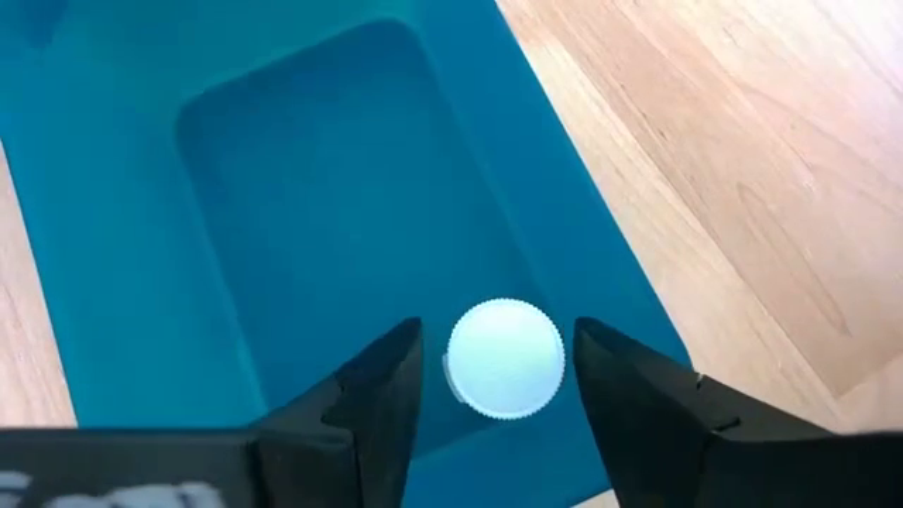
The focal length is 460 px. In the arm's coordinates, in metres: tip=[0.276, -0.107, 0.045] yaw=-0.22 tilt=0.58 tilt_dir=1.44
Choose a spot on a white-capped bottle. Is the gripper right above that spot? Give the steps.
White-capped bottle: pixel (507, 357)
Going straight down, the gripper lands at: (497, 333)
Error right in the picture ≈ 0.002 m
Error up in the picture ≈ -0.006 m
Picture right, in the arm's axes = (cos(yaw), sin(yaw)) = (cos(-0.22), sin(-0.22)) = (0.976, -0.218)
Picture up, in the arm's axes = (-sin(yaw), cos(yaw)) = (0.218, 0.976)
Move = error right × picture right + error up × picture up = 0.002 × (0.976, -0.218) + (-0.006) × (0.218, 0.976) = (0.001, -0.006) m
Goal = tip + move = (0.276, -0.107) + (0.001, -0.006) = (0.277, -0.113) m
Length of the move = √(0.001² + (-0.006)²) = 0.006 m
Lined up (within 0.02 m)? 0.006 < 0.02, so yes
